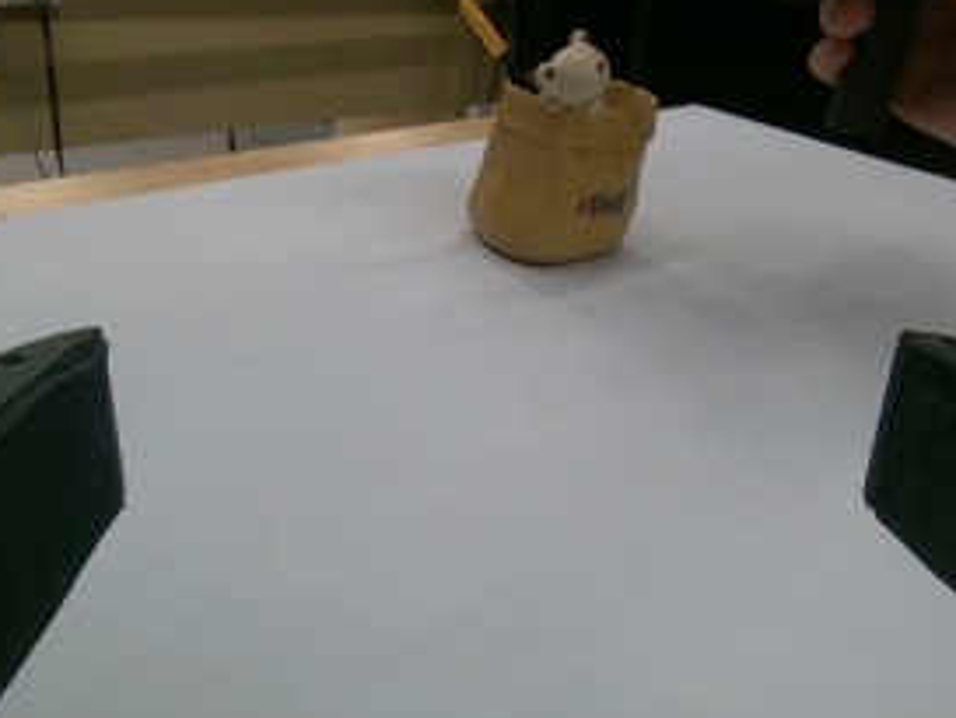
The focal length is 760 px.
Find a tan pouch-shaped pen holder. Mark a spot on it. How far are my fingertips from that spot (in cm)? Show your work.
Where the fingertips would meet: at (480, 360), depth ≈ 11.2 cm
Tan pouch-shaped pen holder: at (555, 190), depth ≈ 35.3 cm
Forward = object depth - fingertip depth = 35.3 - 11.2 = 24.1 cm
Right of the fingertips ≈ 5.6 cm
Down from the fingertips ≈ -7.4 cm
Distance = √(forward² + right² + down²) = √(24.1² + 5.6² + (-7.4)²) = 25.8 cm
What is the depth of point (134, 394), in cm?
25.9
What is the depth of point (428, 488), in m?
0.231
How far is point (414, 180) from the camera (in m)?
0.467
